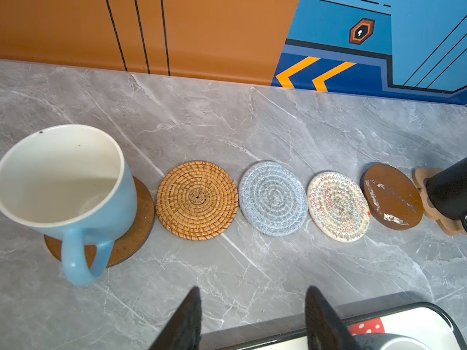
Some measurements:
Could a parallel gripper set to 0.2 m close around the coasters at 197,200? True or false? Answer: true
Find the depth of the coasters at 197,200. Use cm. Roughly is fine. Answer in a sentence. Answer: The distance between the lens and the coasters at 197,200 is 30 cm.
